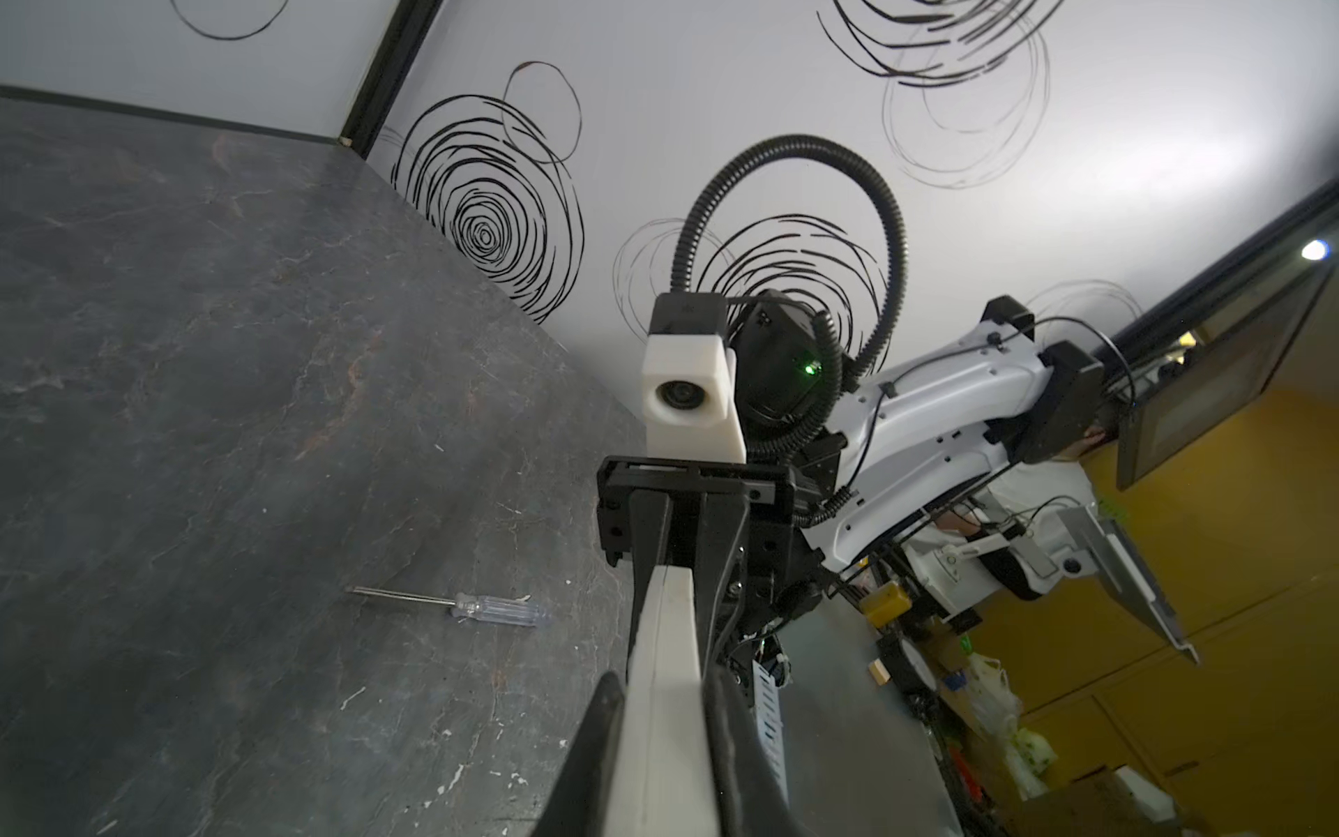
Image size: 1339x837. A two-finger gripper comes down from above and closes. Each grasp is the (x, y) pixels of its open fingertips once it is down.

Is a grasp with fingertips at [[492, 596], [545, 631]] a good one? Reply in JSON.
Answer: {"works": false, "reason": "slips"}

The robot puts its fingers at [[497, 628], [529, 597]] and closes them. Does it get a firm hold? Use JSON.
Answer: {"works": false, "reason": "slips"}

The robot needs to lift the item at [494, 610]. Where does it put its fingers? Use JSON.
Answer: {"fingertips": [[508, 590], [518, 634]]}

